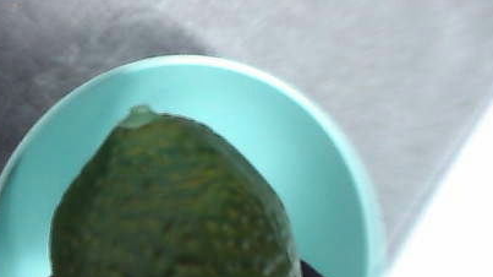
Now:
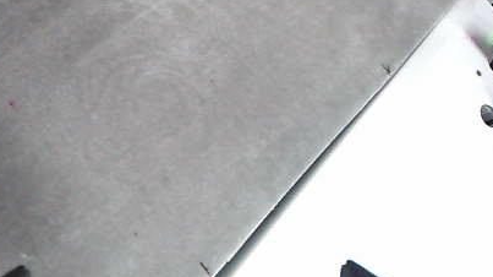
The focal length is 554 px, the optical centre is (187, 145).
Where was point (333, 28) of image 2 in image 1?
[417, 11]
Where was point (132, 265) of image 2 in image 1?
out of view
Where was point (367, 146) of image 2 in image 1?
[476, 200]
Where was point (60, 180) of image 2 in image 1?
out of view
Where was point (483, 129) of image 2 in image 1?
out of view
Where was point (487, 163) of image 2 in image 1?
out of view
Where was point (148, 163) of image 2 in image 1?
out of view
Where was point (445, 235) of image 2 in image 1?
out of view
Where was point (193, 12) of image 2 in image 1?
[179, 52]
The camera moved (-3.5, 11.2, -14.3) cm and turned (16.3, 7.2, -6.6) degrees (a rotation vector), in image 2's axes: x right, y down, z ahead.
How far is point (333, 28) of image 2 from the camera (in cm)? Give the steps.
Match in image 1: (417, 11)
Lens distortion: small
With the camera's turn undone = (417, 11) rotated by (-16.3, -7.2, 6.6) degrees = (339, 195)
Parallax in y = 195 - 28 = 167 px
Pixels from centre = 195 - 145 = 50 px
Depth = (focal length * move down - pixels from centre * move ahead) / parallax = (554 * 11.2 - 50 * (-14.3)) / 167 = (6204.8 - (-715)) / 167 = 6919.8 / 167 = 41.4 cm
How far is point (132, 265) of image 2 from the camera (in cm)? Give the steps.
Match in image 1: out of view, so can't triangulate
Depth: about 30.2 cm
